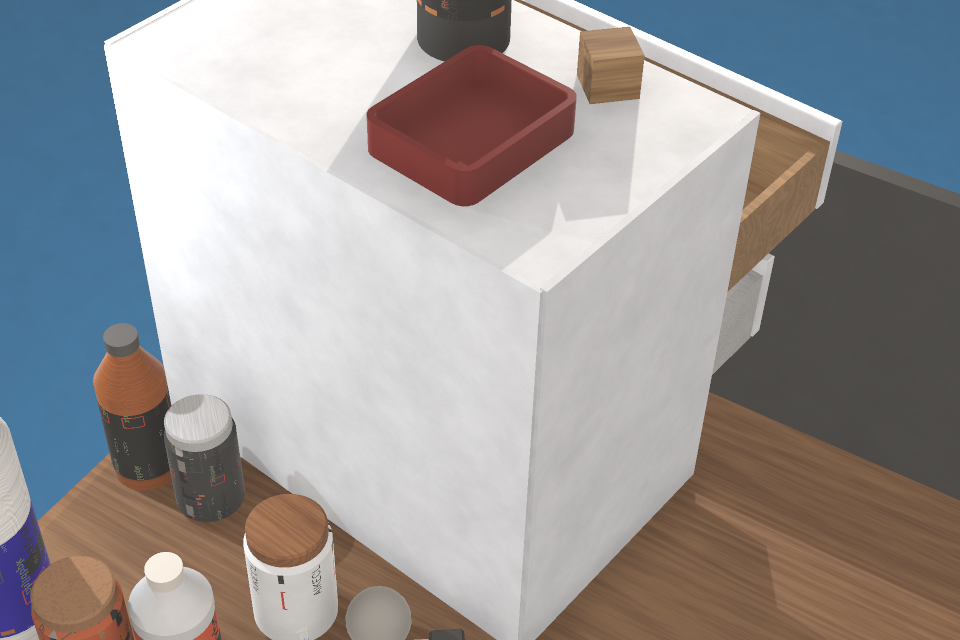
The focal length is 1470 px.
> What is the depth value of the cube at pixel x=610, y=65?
112 cm
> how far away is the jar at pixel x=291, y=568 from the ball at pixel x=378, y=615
9 cm
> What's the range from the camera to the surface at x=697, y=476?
143 cm
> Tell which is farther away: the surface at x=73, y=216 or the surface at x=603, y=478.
the surface at x=73, y=216
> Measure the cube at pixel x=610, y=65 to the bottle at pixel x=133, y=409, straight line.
54 cm
